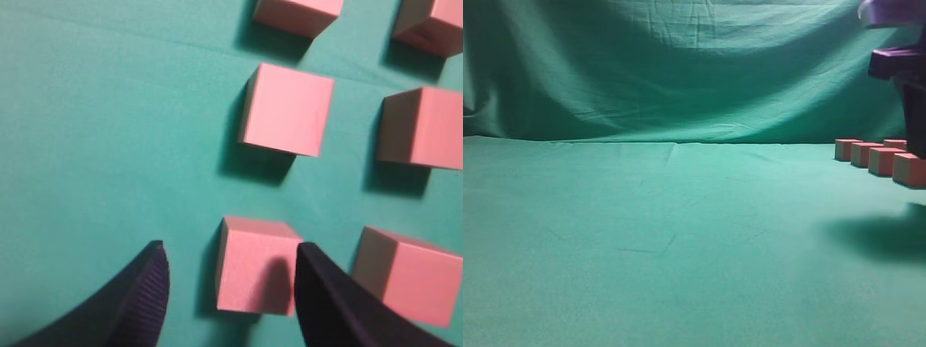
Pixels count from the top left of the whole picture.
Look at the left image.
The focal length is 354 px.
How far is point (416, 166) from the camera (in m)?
0.170
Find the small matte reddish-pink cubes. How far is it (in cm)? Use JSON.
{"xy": [287, 109], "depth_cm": 13.5}
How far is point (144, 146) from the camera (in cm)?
16.0
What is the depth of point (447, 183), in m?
0.173
